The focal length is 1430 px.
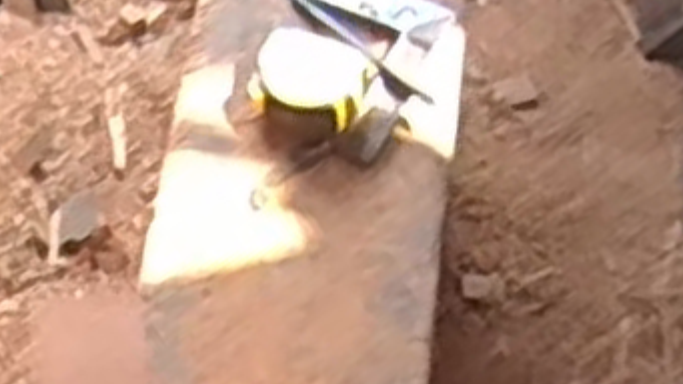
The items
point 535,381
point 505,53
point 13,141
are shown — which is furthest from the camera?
point 505,53

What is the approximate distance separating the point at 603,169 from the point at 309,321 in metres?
0.802

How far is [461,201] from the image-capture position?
5.106 ft

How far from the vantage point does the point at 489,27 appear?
1633 millimetres

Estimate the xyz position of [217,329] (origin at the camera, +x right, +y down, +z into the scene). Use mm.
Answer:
(-73, 81, 840)

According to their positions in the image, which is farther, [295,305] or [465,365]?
[465,365]

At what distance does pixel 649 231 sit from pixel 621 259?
4.3 centimetres

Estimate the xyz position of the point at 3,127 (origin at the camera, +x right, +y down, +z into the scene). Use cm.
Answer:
(-29.8, -5.7, 124.3)

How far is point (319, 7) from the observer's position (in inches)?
37.60

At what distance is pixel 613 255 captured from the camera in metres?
1.568

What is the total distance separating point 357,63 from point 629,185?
74.5cm

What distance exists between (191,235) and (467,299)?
2.250ft

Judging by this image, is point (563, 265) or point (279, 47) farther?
point (563, 265)

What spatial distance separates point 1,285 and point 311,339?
43.2cm

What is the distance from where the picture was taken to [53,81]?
1.344m

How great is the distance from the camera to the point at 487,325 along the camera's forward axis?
1.502 metres

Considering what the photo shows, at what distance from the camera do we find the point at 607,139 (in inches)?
62.85

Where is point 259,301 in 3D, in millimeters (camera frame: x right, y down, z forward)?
(-49, 65, 852)

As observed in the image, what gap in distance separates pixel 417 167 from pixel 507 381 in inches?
25.06

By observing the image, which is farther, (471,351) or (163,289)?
(471,351)

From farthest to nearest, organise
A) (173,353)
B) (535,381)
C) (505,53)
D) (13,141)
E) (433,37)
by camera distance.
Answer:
(505,53)
(535,381)
(13,141)
(433,37)
(173,353)

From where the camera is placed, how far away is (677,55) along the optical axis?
1589mm

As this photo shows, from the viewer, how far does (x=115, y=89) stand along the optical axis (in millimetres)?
1376
